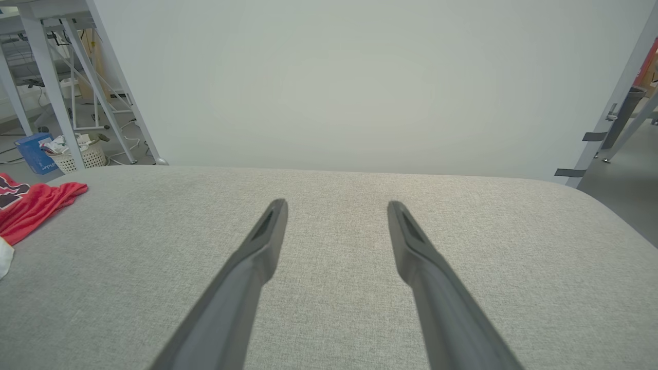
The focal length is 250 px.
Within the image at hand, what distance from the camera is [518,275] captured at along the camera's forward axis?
0.864 feet

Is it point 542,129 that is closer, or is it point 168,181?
point 168,181

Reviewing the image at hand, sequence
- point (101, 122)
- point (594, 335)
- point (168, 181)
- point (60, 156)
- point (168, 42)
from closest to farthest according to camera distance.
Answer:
1. point (594, 335)
2. point (168, 181)
3. point (168, 42)
4. point (60, 156)
5. point (101, 122)

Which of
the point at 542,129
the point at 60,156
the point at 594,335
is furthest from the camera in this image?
the point at 60,156

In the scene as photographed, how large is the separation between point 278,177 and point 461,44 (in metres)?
0.441

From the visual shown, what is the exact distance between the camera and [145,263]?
295 millimetres

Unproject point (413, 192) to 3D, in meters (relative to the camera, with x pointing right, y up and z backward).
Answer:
(0.137, -0.013, -0.407)

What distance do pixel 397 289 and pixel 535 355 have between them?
0.396ft

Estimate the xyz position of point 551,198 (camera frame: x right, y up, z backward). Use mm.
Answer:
(353, -23, -389)

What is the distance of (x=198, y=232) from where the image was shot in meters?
0.337

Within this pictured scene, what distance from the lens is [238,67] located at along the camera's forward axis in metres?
0.615

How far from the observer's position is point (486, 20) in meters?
0.460

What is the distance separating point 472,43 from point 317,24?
0.314 m

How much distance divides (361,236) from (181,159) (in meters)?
0.749

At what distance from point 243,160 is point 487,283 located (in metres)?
0.688

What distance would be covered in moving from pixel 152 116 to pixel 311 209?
2.260 ft

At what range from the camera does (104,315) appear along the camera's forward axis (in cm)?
24.4

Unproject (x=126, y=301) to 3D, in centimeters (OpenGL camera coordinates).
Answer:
(-20.9, -12.2, -25.6)

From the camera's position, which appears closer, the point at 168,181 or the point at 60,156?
the point at 168,181

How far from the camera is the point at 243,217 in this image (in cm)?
35.9

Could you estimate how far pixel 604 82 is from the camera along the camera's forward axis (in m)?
0.467

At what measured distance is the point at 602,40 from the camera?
17.00 inches
